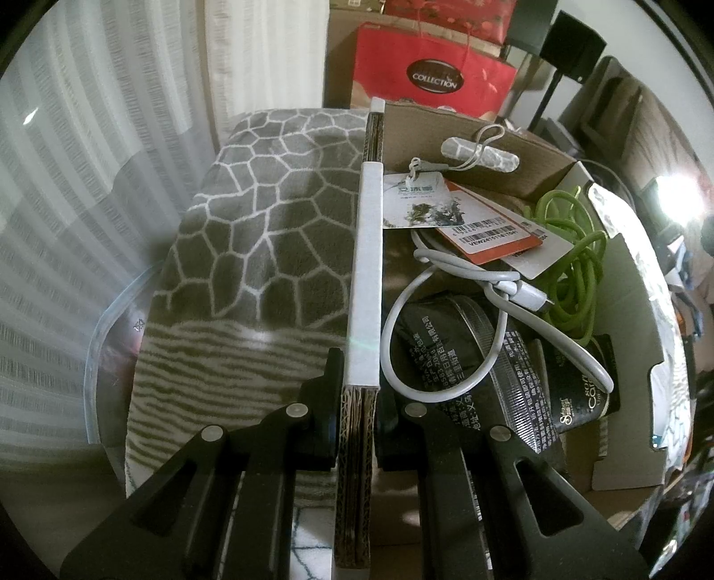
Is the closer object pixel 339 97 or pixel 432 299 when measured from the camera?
pixel 432 299

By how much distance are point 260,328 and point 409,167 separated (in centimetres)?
14.9

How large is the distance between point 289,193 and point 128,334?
1.168ft

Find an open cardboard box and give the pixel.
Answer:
[634, 321]

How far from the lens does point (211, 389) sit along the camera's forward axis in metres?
0.12

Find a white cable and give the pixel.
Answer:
[451,277]

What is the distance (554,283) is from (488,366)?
0.08 meters

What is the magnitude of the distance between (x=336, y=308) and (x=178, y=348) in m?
0.09

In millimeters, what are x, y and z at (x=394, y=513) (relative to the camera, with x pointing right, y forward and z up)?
(18, 97, -108)

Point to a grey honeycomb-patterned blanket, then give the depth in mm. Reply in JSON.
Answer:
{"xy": [268, 232], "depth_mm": 167}

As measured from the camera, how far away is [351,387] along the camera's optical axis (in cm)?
7.2

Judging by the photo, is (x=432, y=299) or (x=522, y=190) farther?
(x=522, y=190)

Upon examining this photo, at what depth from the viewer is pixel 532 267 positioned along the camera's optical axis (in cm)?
10.1

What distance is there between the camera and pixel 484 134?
16.2 cm

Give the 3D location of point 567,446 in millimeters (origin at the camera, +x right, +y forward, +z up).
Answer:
(130, 109, -98)

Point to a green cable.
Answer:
[576,268]

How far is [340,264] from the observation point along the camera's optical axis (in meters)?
0.16

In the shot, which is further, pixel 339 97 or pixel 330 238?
pixel 339 97

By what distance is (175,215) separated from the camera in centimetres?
32.0

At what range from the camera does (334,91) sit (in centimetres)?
53.0

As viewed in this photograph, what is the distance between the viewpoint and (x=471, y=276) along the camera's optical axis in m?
0.10
